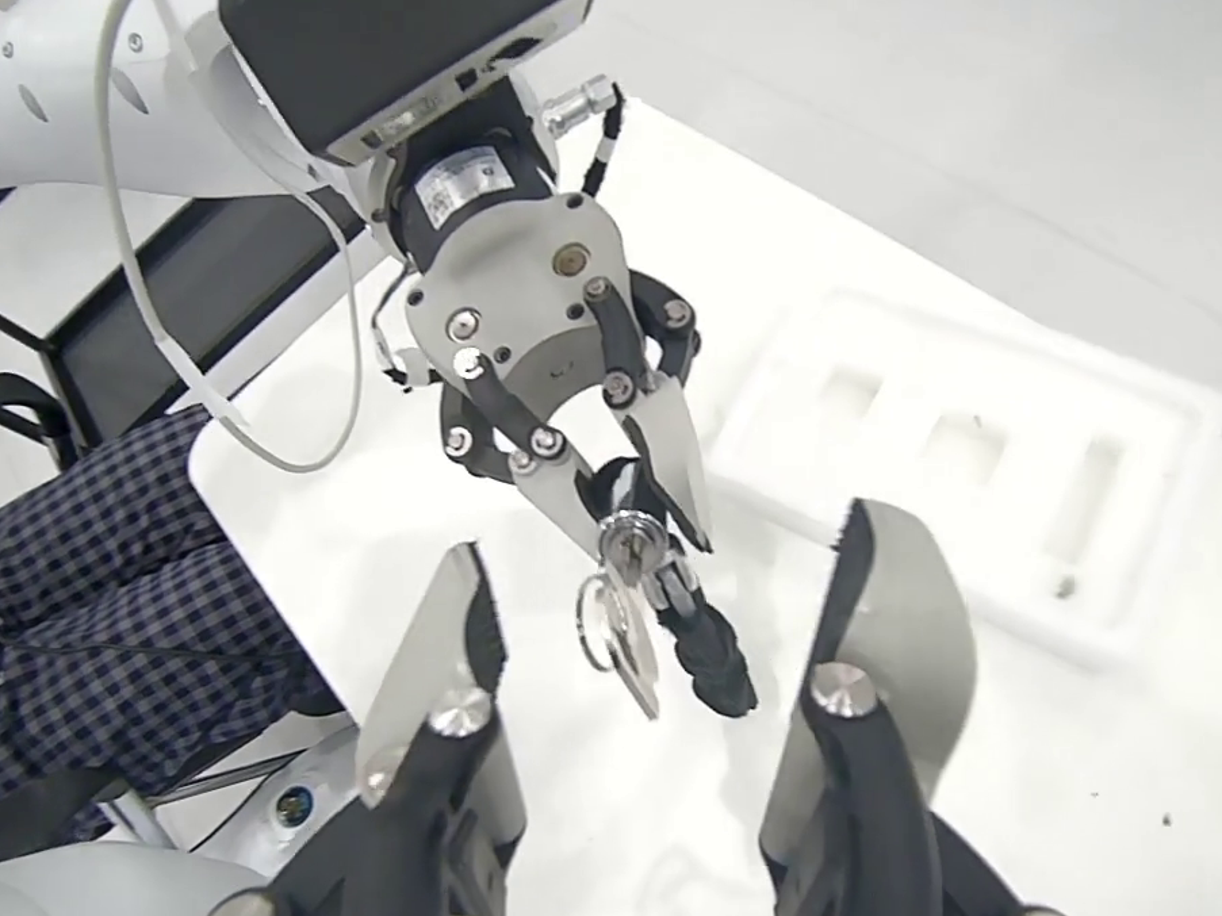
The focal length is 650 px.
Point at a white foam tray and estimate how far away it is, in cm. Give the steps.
Pixel: (1054, 462)
Edge pixels: (755, 371), (1180, 541)
Apparent size = sqrt((1180 - 755)**2 + (541 - 371)**2) = 458 px
Actual size ~ 31.2 cm
Distance from the camera = focal length * actual size / apparent size = 650 * 31.2 / 458 = 44.3 cm
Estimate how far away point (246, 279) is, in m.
0.94
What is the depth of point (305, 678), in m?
0.68
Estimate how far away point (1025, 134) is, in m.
1.25
